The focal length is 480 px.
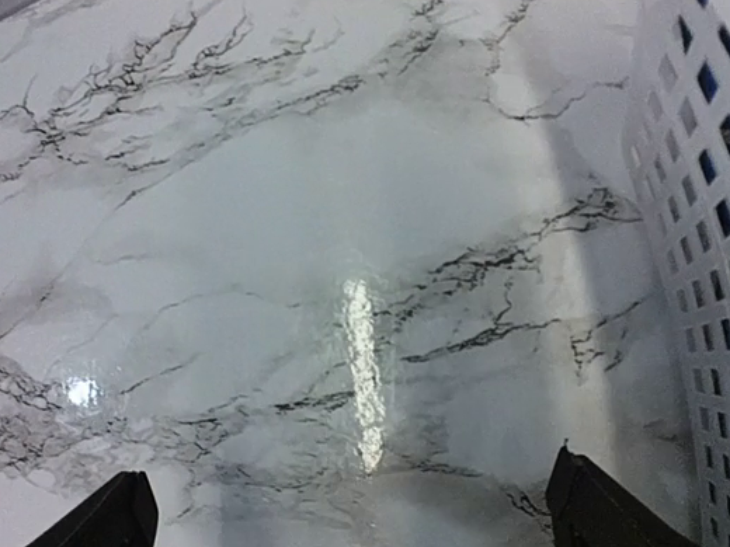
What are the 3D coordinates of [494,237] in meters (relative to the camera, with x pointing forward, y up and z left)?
(0.144, 0.011, -0.040)

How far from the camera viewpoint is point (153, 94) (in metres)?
0.17

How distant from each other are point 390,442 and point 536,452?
4.3 centimetres

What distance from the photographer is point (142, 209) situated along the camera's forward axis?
159mm

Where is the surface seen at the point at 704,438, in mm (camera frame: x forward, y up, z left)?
(105, -45, -93)

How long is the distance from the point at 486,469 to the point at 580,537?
46mm

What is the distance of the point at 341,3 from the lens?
172 mm

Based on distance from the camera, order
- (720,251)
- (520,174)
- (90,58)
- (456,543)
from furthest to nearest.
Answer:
(90,58), (520,174), (456,543), (720,251)

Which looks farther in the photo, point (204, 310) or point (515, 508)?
point (204, 310)

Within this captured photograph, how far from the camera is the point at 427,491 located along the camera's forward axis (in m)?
0.13

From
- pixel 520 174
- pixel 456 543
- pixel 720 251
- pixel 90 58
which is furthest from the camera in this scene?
pixel 90 58

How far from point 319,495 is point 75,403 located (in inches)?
3.60

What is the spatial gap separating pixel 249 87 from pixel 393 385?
117mm

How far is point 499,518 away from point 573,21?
0.18m

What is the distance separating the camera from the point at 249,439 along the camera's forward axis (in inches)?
5.40

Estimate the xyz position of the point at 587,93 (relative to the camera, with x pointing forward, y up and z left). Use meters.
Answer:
(0.152, 0.063, -0.080)

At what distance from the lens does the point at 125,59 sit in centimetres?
17.9

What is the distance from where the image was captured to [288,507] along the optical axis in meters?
0.13

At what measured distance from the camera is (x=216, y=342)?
14.5 cm

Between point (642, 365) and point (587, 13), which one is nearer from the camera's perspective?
point (642, 365)

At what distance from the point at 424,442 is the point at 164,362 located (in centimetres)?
8.5

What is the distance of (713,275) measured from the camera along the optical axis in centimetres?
8.7

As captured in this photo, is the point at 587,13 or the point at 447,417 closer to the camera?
the point at 447,417
